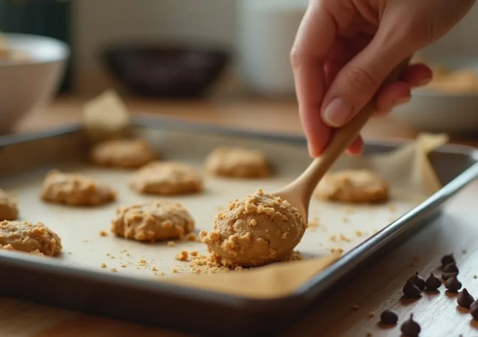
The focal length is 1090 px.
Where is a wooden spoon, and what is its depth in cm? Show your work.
Location: (330, 154)
Edge pixels: (291, 203), (409, 58)
Span in the image = sqrt((409 - 291)^2 + (203 - 58)^2) = 187 px
True span: about 12.2 cm
Depth = focal length * true span / span in the image = 1090 * 12.2 / 187 = 71.1 cm
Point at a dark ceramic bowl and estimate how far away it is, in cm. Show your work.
Location: (165, 68)
Edge pixels: (106, 65), (220, 72)
Span in the image = sqrt((220 - 106)^2 + (72 - 65)^2) = 114 px
True span: about 13.3 cm
Depth = focal length * true span / span in the image = 1090 * 13.3 / 114 = 127.2 cm
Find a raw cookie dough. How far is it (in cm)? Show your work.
Location: (255, 230)
Edge pixels: (203, 242), (301, 219)
Span in the image = sqrt((301 - 203)^2 + (242 - 219)^2) = 101 px
True span: about 5.9 cm
Depth = focal length * true span / span in the image = 1090 * 5.9 / 101 = 63.7 cm
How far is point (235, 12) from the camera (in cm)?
142.2
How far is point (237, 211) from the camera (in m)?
0.639
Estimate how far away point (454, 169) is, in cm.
82.3
